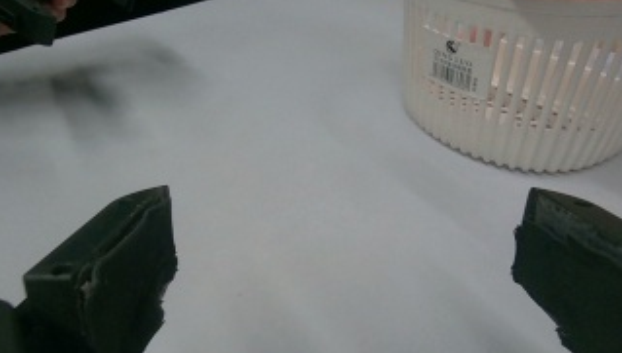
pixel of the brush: Not in the image.
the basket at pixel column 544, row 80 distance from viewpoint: 213 millimeters.
